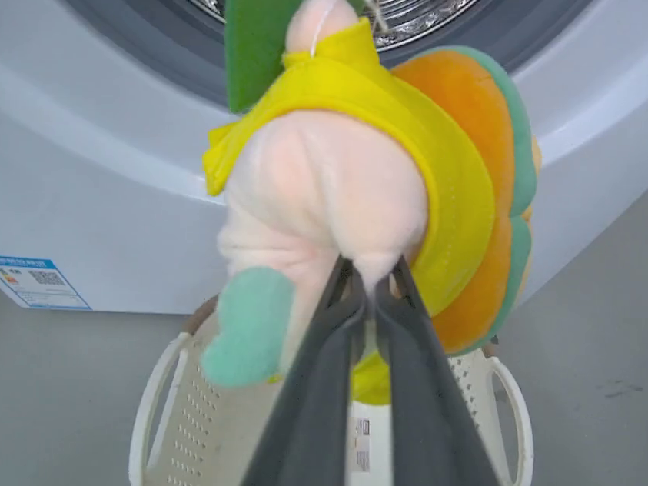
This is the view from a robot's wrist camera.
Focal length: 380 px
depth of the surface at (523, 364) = 51.5 centimetres
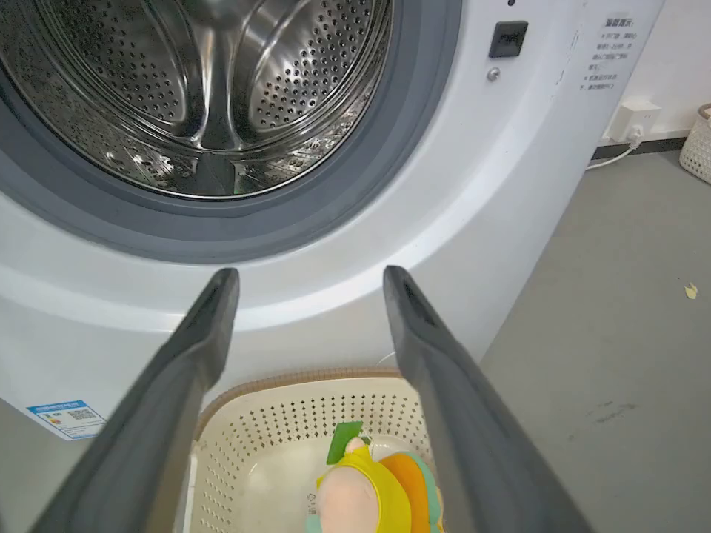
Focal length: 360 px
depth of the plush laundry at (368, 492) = 36.1 centimetres
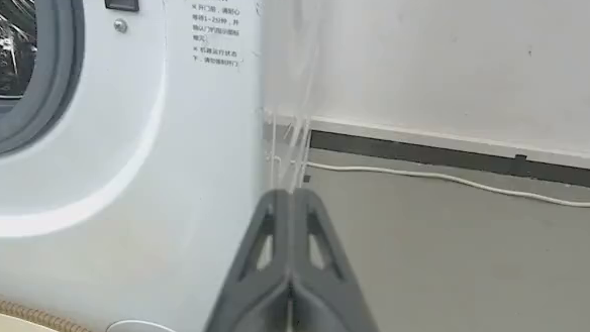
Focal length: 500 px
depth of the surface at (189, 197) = 38.7 centimetres
